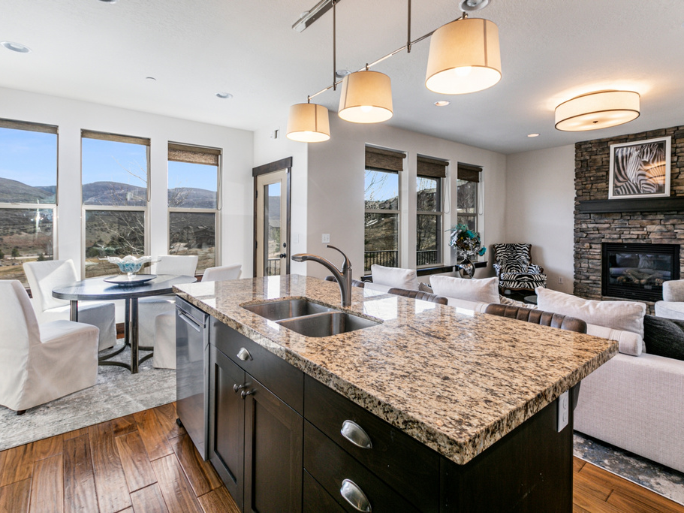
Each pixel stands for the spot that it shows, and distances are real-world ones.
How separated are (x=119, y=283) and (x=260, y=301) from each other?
6.34 ft

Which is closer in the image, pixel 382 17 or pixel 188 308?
pixel 188 308

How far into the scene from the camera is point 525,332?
1.29 metres

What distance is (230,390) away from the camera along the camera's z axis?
5.09 ft

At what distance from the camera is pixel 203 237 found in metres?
5.05

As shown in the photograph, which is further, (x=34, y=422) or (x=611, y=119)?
(x=611, y=119)

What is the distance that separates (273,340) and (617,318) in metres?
1.87

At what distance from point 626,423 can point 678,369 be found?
40 centimetres

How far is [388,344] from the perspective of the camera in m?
1.14

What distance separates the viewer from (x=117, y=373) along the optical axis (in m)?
3.09

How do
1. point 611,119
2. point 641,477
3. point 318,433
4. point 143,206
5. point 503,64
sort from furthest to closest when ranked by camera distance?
point 143,206, point 611,119, point 503,64, point 641,477, point 318,433

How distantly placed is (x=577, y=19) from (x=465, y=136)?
3.15m

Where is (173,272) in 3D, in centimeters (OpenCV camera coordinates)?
(-195, 18, 421)

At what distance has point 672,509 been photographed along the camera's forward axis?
1.61 meters

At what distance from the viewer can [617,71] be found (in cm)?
330

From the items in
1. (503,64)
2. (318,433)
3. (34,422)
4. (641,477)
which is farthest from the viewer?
(503,64)

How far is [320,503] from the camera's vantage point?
1.01 m

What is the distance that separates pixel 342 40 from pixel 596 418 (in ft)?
9.87

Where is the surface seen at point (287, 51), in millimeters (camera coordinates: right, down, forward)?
(-431, -1633, 2902)

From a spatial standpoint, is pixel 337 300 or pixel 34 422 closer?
pixel 337 300

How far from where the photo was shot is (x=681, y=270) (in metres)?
5.10

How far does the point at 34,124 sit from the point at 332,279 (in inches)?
145

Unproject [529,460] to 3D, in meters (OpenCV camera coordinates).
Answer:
(0.47, 0.51, 0.91)
